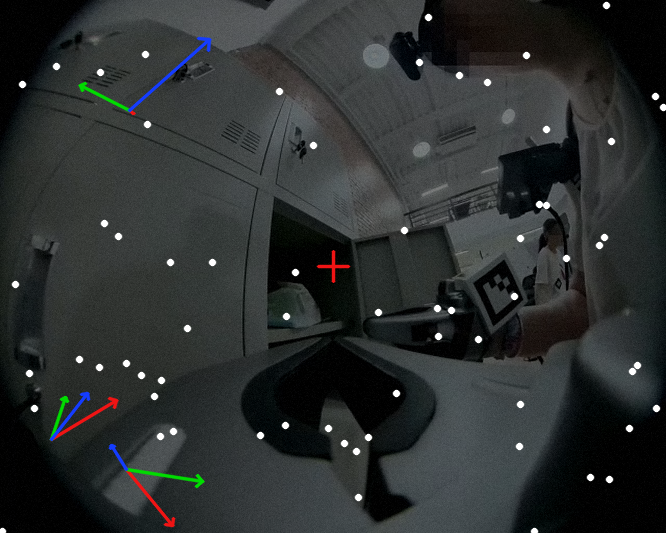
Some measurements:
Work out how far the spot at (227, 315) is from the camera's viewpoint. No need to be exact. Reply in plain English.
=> The spot at (227, 315) appears at a camera distance of 6 inches.
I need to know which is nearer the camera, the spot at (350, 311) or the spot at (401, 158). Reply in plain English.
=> The spot at (350, 311) and the spot at (401, 158) differ in depth, and the closer of them is the spot at (350, 311).
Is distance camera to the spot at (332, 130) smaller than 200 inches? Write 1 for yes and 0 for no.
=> 1
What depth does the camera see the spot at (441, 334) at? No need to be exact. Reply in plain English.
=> Relative to the camera, the spot at (441, 334) sits at a depth of 6 inches.
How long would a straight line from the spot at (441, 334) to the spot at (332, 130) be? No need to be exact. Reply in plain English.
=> A string stretched from the spot at (441, 334) to the spot at (332, 130) would measure 101 inches.
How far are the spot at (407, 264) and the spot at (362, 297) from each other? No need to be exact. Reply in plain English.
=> The vector from the spot at (407, 264) to the spot at (362, 297) has a length of 5 inches.
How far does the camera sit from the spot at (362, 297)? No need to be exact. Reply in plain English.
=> From where the picture was taken, the spot at (362, 297) is about 15 inches away.
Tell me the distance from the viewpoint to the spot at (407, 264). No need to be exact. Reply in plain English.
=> The estimated depth of the spot at (407, 264) from the camera is 14 inches.
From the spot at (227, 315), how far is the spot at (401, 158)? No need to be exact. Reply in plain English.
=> Measured in 3D, the distance from the spot at (227, 315) to the spot at (401, 158) is 208 inches.
